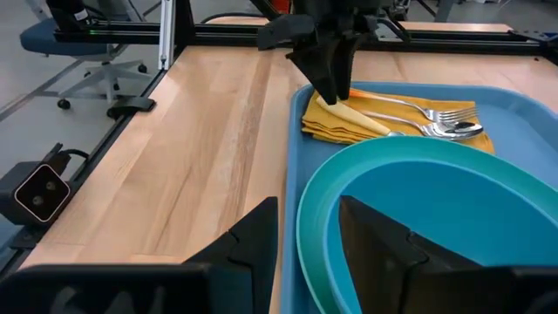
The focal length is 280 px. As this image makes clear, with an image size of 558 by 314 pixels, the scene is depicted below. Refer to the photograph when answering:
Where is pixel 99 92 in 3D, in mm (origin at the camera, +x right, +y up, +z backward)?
(-1285, 478, -1992)

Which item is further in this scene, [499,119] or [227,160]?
[499,119]

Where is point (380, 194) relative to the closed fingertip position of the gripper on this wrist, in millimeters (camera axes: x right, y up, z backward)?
(79, -13, -143)

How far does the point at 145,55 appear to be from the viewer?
2.28 meters

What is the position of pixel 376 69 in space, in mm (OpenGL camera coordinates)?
(172, 161, -506)

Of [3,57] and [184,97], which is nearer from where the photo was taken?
[184,97]

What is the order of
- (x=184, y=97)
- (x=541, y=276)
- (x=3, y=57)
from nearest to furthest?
(x=541, y=276)
(x=184, y=97)
(x=3, y=57)

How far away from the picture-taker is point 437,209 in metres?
0.25

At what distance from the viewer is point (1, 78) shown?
6.960ft

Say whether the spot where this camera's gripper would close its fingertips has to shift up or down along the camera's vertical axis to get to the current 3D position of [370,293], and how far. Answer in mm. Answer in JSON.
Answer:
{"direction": "down", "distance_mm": 18}

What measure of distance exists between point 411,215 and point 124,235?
26.8 cm

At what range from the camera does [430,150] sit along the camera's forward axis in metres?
0.29

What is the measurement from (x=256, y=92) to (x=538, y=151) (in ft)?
1.26

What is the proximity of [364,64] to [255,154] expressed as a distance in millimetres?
303

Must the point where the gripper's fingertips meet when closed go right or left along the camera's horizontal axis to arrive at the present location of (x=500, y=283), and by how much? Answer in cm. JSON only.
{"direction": "right", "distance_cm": 1.9}

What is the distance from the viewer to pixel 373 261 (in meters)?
0.07

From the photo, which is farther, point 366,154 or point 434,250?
point 366,154

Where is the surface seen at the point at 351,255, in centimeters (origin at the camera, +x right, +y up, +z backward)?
(2.3, -3.1, -9.1)

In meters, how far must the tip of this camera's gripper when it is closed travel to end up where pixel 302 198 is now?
0.14

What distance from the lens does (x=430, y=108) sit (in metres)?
0.39

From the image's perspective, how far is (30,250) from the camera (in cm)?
25.4

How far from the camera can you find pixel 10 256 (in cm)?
25.0

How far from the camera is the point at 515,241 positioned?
220 mm

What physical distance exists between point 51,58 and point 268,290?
122.85 inches

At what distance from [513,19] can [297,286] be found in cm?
379.6

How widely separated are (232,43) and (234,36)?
1.5 centimetres

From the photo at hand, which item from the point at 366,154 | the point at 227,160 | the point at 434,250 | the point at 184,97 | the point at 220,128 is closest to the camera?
the point at 434,250
